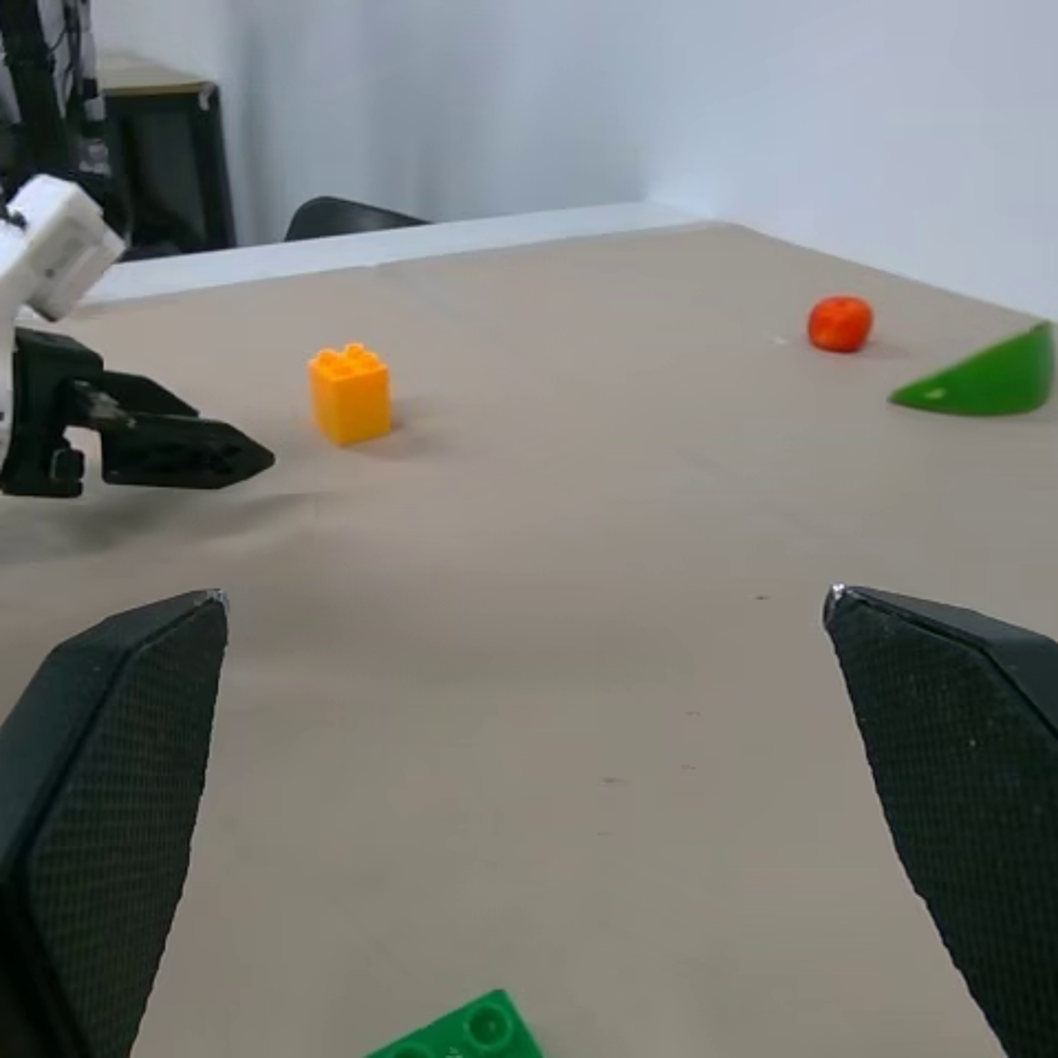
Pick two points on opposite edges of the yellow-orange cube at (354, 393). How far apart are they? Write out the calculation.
Real size ~ 3.7 cm
Opposite edges: (315, 398), (389, 389)
Size in the image = sqrt((389 - 315)**2 + (398 - 389)**2) = 75 px
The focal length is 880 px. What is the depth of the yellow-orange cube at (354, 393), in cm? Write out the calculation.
Depth = focal length * real size / size in the image = 880 * 3.7 / 75 = 43.4 cm
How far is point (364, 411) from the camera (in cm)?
43.1
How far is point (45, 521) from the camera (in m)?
0.372
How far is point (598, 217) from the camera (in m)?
0.870
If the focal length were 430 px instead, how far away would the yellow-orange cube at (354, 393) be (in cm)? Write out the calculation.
Depth = focal length * real size / size in the image = 430 * 3.7 / 75 = 21.2 cm
